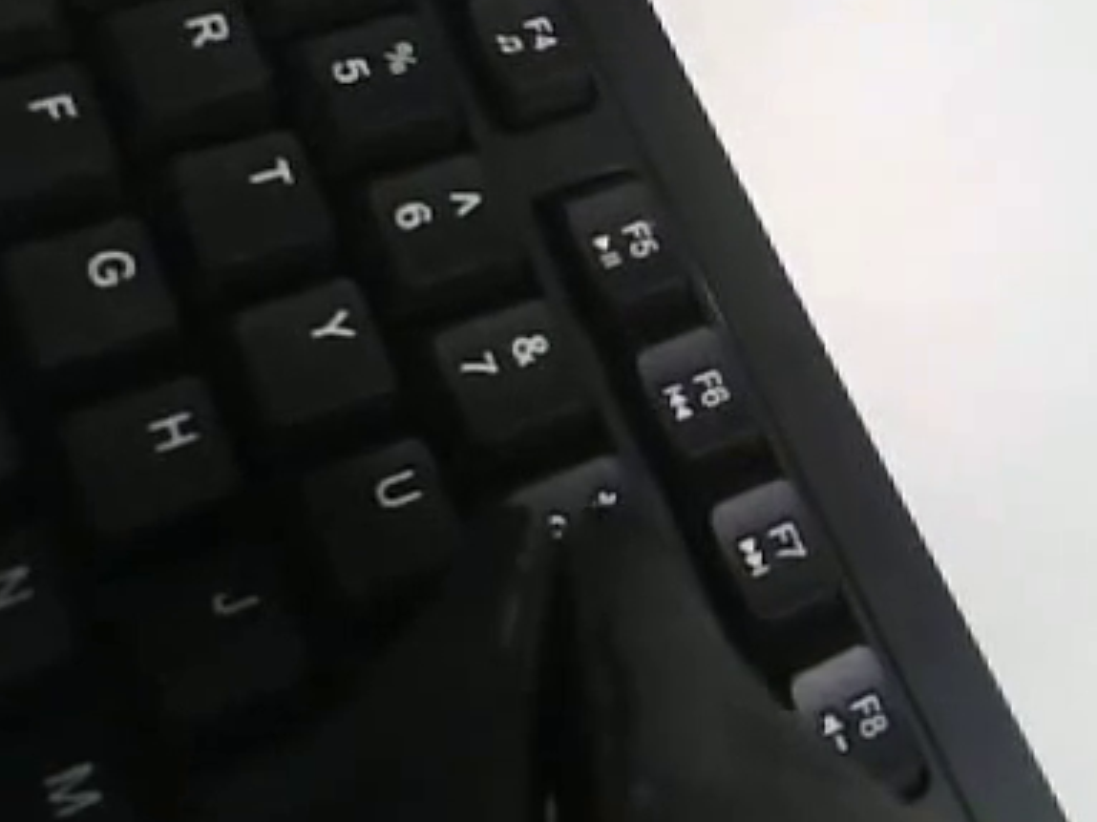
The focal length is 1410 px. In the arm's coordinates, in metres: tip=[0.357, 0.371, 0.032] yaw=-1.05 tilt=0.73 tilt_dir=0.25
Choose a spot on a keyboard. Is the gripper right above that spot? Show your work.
Keyboard: at (184, 187)
Spot straight below the gripper: (493, 697)
Gap right in the image ≈ -0.034 m
Gap up in the image ≈ 0.051 m
Image right, in the arm's axes = (cos(yaw), sin(yaw)) = (cos(-1.05), sin(-1.05)) = (0.498, -0.867)
Image up, in the arm's axes = (-sin(yaw), cos(yaw)) = (0.867, 0.498)
Move = gap right * image right + gap up * image up = -0.034 * (0.498, -0.867) + 0.051 * (0.867, 0.498) = (0.027, 0.055) m
New position = tip + move = (0.357, 0.371) + (0.027, 0.055) = (0.384, 0.426) m
Length of the move = sqrt(0.027^2 + 0.055^2) = 0.061 m
Lined up (within 0.02 m)? 0.061 >= 0.02, so no
